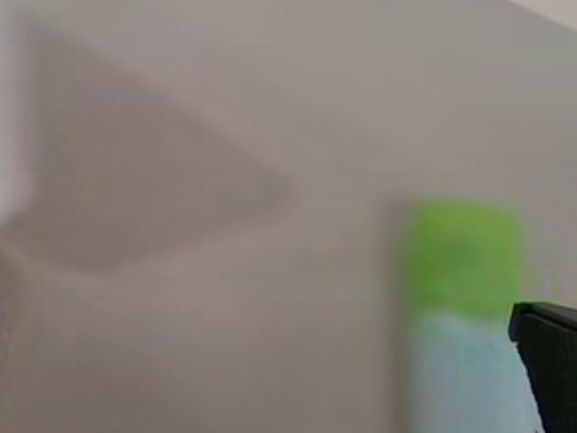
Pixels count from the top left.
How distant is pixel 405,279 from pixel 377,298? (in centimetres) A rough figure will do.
1
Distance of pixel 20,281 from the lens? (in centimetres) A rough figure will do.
19
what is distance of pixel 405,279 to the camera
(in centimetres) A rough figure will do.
21
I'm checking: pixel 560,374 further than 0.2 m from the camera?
No
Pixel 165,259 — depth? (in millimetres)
201
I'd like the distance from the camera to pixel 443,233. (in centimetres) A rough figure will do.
22
